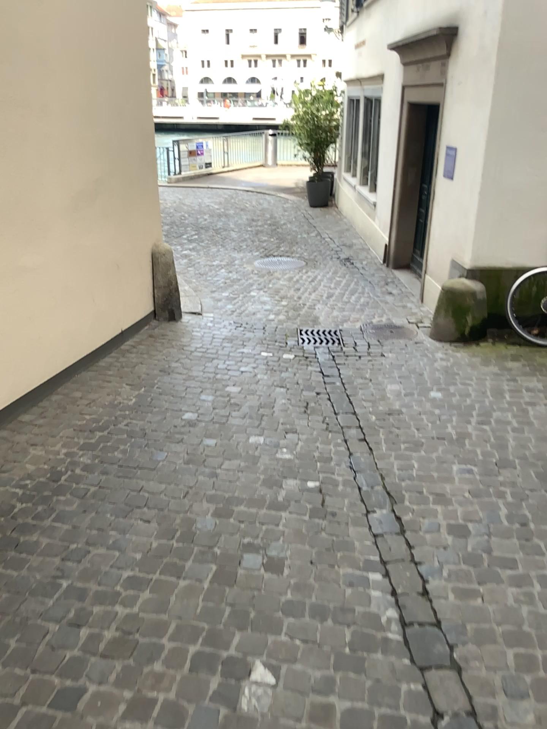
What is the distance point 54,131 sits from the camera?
367 centimetres

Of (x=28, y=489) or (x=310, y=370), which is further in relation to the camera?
(x=310, y=370)

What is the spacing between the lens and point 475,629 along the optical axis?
2.07 metres

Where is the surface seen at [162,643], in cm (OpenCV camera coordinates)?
(-36, 93, 197)

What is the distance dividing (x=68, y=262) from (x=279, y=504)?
2209 millimetres

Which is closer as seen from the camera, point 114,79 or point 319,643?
point 319,643

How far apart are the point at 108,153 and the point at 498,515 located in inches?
138

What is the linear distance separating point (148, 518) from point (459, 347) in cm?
322

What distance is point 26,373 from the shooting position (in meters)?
3.65

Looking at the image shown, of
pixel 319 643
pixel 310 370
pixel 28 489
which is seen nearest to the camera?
pixel 319 643

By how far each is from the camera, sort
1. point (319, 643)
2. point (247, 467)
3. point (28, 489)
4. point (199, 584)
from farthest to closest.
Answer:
point (247, 467) → point (28, 489) → point (199, 584) → point (319, 643)

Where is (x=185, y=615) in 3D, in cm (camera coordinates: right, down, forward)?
(-30, 89, 209)

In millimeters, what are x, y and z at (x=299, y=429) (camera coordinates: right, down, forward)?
(157, 430, 3541)

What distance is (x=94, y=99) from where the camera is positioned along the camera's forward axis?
4133mm

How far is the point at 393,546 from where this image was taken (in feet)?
8.25

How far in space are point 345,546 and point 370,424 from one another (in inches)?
48.2

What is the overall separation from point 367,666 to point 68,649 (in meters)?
0.95

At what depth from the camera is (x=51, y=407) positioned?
366 centimetres

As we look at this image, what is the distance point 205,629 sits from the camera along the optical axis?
6.66ft

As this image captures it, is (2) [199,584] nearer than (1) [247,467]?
Yes

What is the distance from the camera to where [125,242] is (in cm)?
479

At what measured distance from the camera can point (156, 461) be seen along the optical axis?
3.12 meters

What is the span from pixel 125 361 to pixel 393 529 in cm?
252
